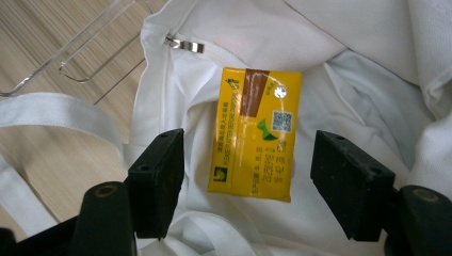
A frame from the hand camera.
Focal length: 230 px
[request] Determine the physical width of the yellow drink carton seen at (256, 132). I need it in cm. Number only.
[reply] 3.8
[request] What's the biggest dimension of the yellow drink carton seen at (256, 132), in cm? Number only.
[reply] 6.0
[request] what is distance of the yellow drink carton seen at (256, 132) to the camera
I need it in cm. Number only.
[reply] 11.1
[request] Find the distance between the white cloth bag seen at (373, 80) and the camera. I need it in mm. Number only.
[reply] 194
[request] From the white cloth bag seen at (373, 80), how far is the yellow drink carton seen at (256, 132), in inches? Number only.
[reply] 5.7
